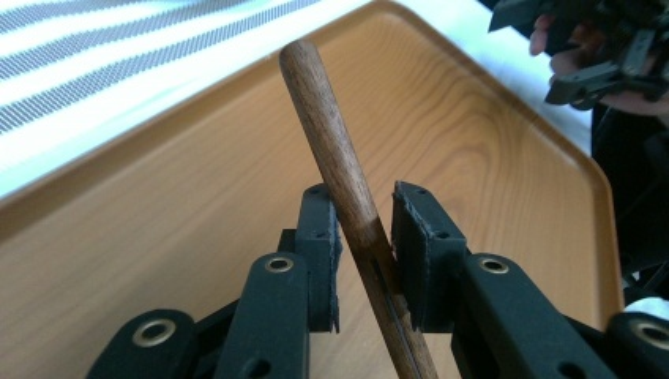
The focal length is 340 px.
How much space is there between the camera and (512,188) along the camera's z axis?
25.0cm

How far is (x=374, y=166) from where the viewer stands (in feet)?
0.66

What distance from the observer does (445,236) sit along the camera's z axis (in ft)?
0.25

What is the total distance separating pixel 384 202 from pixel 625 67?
194 mm

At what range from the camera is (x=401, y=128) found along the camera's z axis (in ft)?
0.75

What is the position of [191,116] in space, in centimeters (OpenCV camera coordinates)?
(-6.6, -3.4, 16.0)

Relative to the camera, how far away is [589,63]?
288 mm

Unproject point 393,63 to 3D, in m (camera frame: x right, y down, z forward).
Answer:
(0.048, -0.099, 0.271)

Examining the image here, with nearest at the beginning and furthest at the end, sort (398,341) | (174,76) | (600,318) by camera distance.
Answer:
(398,341), (174,76), (600,318)

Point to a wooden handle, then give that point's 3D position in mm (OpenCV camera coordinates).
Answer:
(332, 142), at (0, -12, 87)

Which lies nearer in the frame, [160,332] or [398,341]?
[160,332]

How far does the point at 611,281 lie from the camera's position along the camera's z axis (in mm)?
232

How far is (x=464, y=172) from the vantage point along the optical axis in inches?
9.24

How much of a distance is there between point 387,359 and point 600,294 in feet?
0.59

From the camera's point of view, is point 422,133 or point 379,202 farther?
point 422,133

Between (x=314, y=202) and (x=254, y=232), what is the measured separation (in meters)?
0.06

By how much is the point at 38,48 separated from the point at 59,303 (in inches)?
4.69

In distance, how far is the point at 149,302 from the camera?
11.7 centimetres
